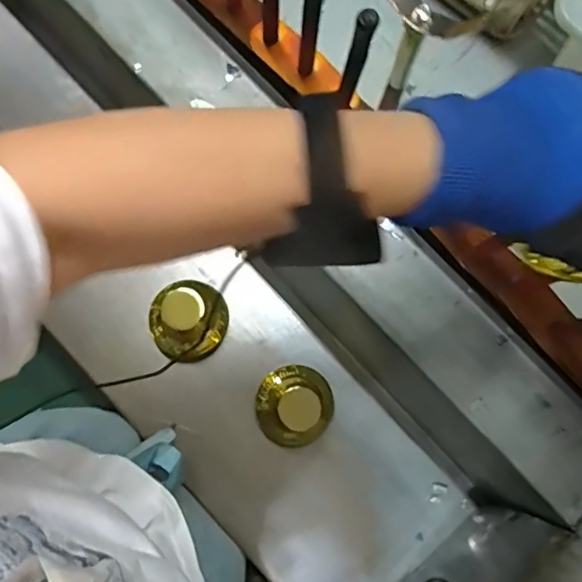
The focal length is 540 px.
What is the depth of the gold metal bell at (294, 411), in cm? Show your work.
Opposite edges: (294, 364), (294, 447)
Real size ≈ 10.4 cm
Size in pixels = 447 - 364 = 83 px
Depth = focal length · real size / size in pixels = 540 · 10.4 / 83 = 67.7 cm
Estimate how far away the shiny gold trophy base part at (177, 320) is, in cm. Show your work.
Opposite edges: (187, 279), (187, 363)
Real size ≈ 10.5 cm
Size in pixels = 363 - 279 = 84 px
Depth = focal length · real size / size in pixels = 540 · 10.5 / 84 = 67.5 cm
